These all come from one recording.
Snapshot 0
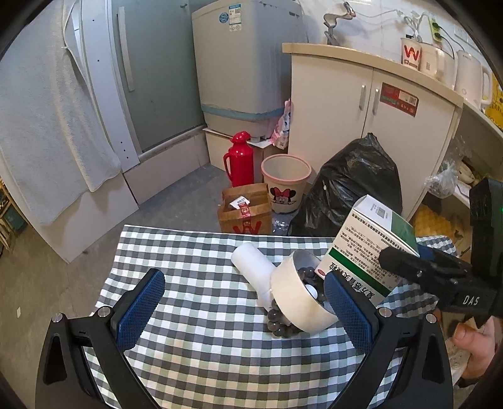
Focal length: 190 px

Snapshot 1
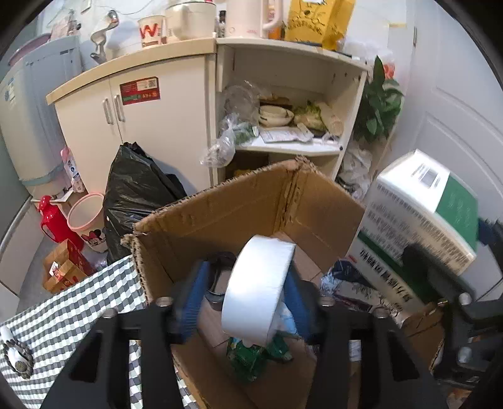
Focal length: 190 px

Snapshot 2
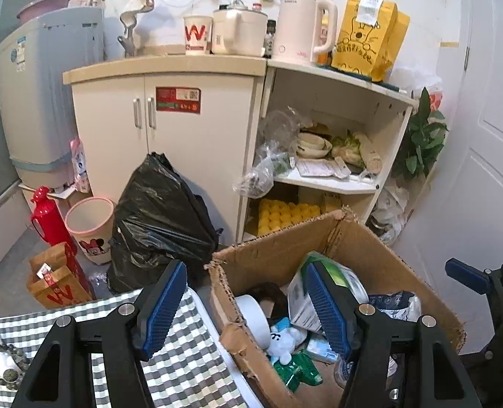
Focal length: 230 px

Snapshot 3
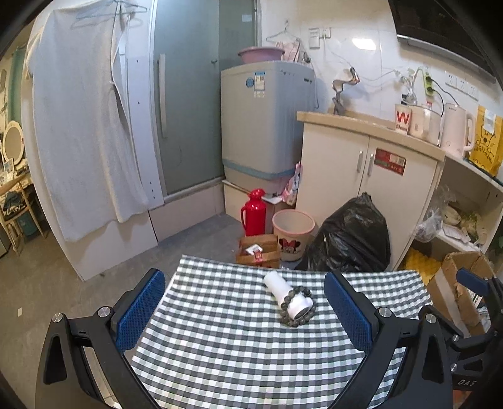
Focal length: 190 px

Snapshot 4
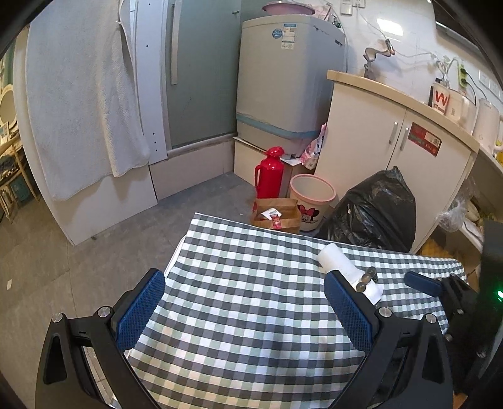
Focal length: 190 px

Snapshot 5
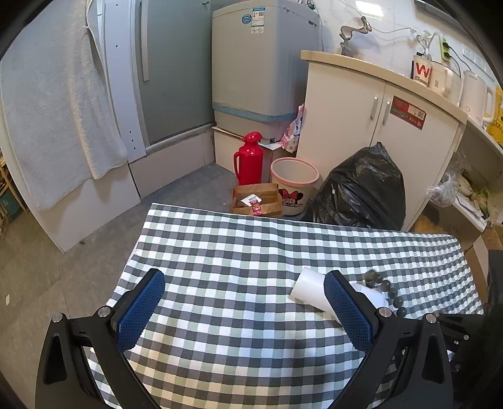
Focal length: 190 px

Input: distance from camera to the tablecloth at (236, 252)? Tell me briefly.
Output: 21.3 centimeters or so.
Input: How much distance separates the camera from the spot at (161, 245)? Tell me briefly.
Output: Close to 21.5 centimeters.
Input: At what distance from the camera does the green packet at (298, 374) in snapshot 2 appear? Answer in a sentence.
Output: I'd estimate 24.0 centimeters.
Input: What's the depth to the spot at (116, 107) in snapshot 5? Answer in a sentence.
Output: It's 66.4 centimeters away.
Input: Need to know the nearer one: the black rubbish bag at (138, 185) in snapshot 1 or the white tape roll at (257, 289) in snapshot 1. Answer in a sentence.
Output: That would be the white tape roll.
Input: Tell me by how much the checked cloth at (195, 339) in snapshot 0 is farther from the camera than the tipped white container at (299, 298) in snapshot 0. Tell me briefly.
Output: Just about 3.0 centimeters.
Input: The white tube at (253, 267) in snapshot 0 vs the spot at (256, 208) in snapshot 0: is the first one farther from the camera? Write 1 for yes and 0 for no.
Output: 0
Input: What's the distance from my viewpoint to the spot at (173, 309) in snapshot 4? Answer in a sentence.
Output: The depth is 17.8 centimeters.
